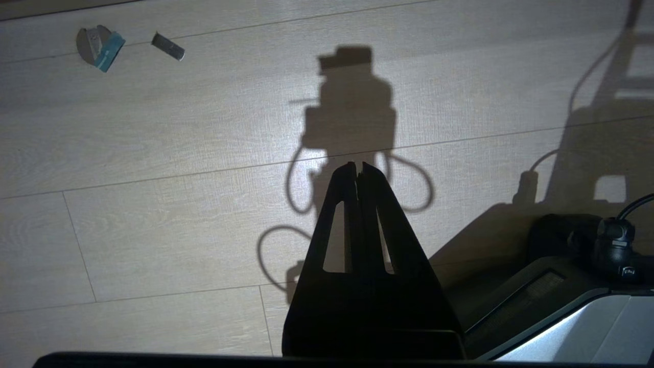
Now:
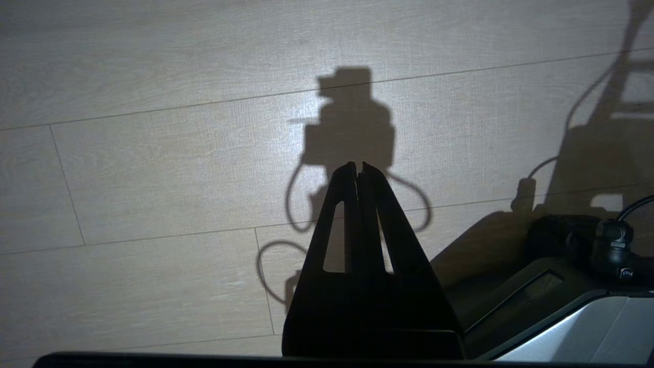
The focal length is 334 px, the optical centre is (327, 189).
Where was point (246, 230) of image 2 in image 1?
[251, 287]
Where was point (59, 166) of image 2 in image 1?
[71, 229]
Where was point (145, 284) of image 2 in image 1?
[154, 338]
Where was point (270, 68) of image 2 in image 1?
[272, 138]
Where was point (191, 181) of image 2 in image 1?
[198, 242]
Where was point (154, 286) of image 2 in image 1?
[162, 339]
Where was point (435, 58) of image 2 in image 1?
[430, 128]
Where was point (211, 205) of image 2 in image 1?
[217, 265]
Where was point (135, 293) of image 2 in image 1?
[144, 346]
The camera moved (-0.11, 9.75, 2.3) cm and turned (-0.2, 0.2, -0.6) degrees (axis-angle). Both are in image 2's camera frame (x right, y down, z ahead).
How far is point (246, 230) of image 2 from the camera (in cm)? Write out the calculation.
Same point in image 1: (251, 287)
Lens distortion: small
Corrected for the turn = (251, 287) rotated by (0.2, -0.2, 0.6) degrees = (249, 285)
Parallax in y = 285 − 230 = 55 px
Pixels from centre = 285 − 189 = 96 px
Depth = (focal length × move down − pixels from centre × move ahead) / parallax = (334 × 9.75 − 96 × 2.3) / 55 = (3256.5 − 220.8) / 55 = 3035.7 / 55 = 55.2 cm
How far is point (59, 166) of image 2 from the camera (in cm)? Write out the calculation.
Same point in image 1: (71, 229)
Lens distortion: small
Corrected for the turn = (71, 229) rotated by (0.2, -0.2, 0.6) degrees = (69, 225)
Parallax in y = 225 − 166 = 59 px
Pixels from centre = 225 − 189 = 36 px
Depth = (focal length × move down − pixels from centre × move ahead) / parallax = (334 × 9.75 − 36 × 2.3) / 59 = (3256.5 − 82.8) / 59 = 3173.7 / 59 = 53.8 cm
